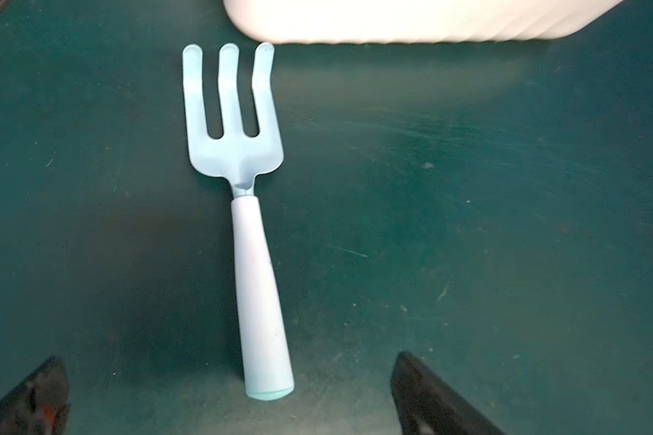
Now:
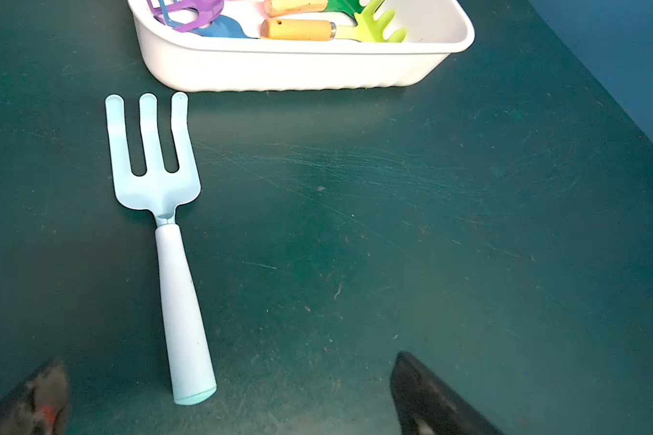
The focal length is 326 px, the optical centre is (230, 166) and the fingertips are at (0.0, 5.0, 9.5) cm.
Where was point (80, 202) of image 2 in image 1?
[153, 164]
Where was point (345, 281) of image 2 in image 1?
[453, 280]
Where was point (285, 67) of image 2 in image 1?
[394, 10]
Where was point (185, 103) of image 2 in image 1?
[270, 56]
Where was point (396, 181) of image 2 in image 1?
[529, 162]
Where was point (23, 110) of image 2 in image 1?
[98, 62]
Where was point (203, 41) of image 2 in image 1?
out of view
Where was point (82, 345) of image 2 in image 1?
[150, 316]
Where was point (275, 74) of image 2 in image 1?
[381, 20]
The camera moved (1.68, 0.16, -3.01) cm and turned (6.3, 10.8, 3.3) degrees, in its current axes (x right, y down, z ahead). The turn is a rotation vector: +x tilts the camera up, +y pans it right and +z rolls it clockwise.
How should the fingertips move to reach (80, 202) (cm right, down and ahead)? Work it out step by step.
In image 1: (153, 164)
Lens distortion: small
Without the rotation = (153, 164) rotated by (-6.3, -10.8, -3.3) degrees = (85, 208)
Parallax in y = 208 - 202 = 6 px, too small to triangulate
Depth by eye ≈ 23.2 cm
Right of the camera ≈ -10.6 cm
Down from the camera ≈ 2.3 cm
Offset = (right, down, depth) - fingertips = (-10.6, 2.3, 23.2) - (0.0, 5.0, 9.5) = (-10.6, -2.7, 13.7) cm
Would closing now pinch that exact spot? no
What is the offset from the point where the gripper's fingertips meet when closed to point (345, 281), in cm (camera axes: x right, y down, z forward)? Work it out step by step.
In image 1: (453, 280)
Lens distortion: small
Without the rotation = (453, 280) rotated by (-6.3, -10.8, -3.3) degrees = (386, 297)
Parallax in x = 386 - 345 = 41 px
Pixels from centre = 386 - 230 = 156 px
Depth = (focal length · move right - pixels from centre · move ahead) / parallax = (326 · 1.68 - 156 · (-3.01)) / 41 = (547.68 - (-469.56)) / 41 = 1017.24 / 41 = 24.8 cm
Right of the camera ≈ 8.8 cm
Down from the camera ≈ 8.1 cm
Offset = (right, down, depth) - fingertips = (8.8, 8.1, 24.8) - (0.0, 5.0, 9.5) = (8.8, 3.1, 15.3) cm
Would closing now pinch that exact spot? no
